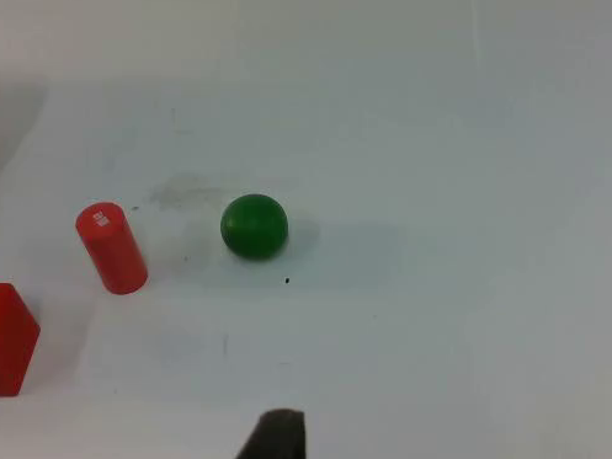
### What's the depth to the spot at pixel (575, 31)? In cm, please.
Roughly 64.8 centimeters

### From where this photo was taken, how far away is the spot at pixel (157, 37)? In cm, please.
Roughly 68.0 centimeters

### What's the camera's distance to the spot at pixel (20, 224)? In cm, please.
Roughly 53.7 centimeters

### How far off is the spot at pixel (140, 121) from whoever took this picture? In cm, please.
Roughly 60.5 centimeters

